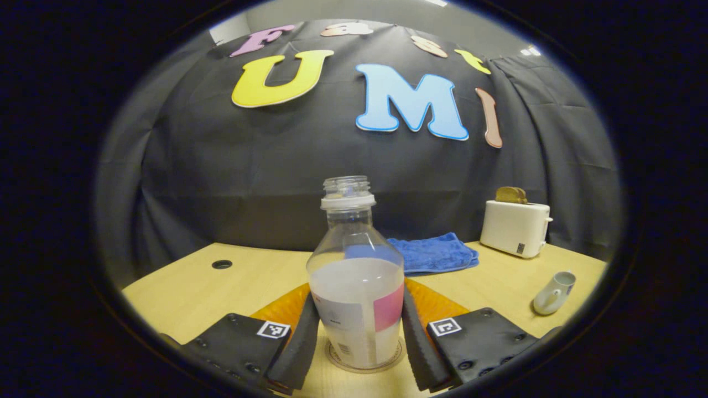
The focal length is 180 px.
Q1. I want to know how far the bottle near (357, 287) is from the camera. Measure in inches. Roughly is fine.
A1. 3 in

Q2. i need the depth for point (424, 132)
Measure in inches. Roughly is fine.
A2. 18 in

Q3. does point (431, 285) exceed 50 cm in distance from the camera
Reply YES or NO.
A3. NO

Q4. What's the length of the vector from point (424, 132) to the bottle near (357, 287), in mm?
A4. 509 mm

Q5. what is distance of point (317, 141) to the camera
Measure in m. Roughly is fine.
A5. 0.43 m

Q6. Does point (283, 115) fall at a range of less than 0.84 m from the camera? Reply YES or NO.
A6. YES

